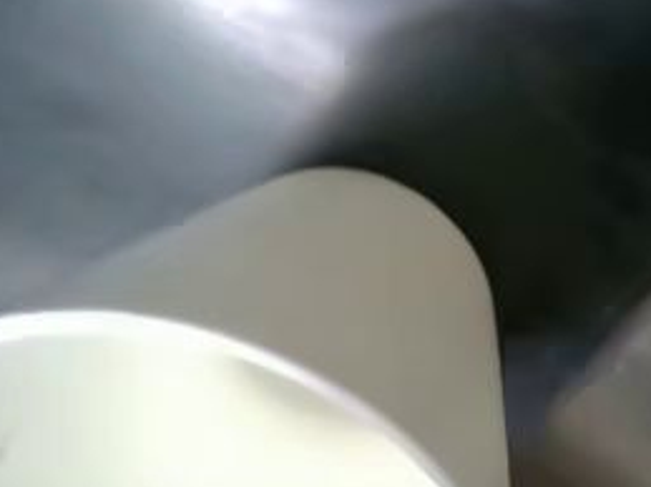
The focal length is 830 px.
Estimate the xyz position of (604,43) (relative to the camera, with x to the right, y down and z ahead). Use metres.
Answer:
(0.049, -0.036, 0.142)

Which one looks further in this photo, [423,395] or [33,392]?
[33,392]

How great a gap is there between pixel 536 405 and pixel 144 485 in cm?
8.8

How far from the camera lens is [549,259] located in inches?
6.38

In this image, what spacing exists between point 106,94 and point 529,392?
0.106 meters

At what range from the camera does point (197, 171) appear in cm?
17.7

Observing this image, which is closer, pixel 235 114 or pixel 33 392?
pixel 33 392

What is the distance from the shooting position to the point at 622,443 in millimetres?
175

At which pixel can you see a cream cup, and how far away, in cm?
(179, 450), 13.1 cm

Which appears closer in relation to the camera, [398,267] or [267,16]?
[398,267]

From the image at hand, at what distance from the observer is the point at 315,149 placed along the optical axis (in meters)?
0.167

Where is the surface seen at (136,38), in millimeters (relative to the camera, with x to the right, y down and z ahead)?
(-34, -39, 169)

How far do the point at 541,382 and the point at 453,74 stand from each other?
0.228ft

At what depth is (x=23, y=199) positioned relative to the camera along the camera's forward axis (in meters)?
0.193

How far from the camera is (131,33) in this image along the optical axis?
169mm

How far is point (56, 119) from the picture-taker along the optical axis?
18.2 centimetres

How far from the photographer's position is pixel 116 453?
0.408 ft

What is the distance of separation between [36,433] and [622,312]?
10.9 centimetres
